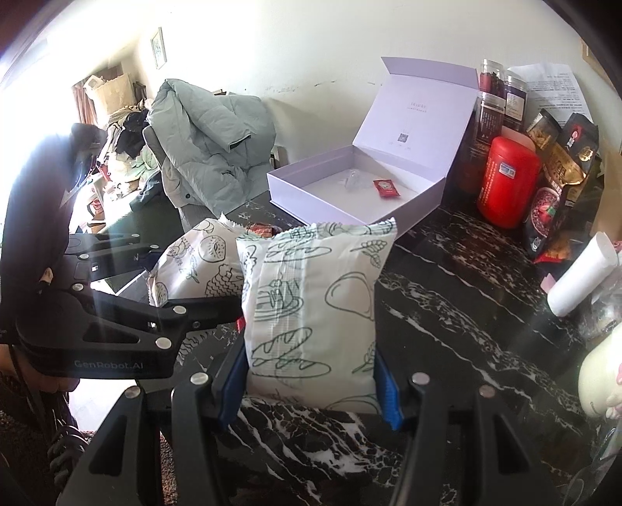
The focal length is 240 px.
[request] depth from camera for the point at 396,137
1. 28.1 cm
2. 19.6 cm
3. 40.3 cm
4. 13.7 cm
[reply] 3. 40.3 cm
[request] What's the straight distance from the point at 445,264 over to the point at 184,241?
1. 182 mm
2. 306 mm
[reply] 2. 306 mm
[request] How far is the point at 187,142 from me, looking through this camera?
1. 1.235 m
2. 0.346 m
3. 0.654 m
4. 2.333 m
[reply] 3. 0.654 m
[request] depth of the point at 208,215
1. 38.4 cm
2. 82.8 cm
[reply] 2. 82.8 cm
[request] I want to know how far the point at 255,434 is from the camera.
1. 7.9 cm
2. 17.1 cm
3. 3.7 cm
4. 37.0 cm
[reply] 2. 17.1 cm
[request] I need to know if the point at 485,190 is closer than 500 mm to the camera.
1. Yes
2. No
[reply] 1. Yes
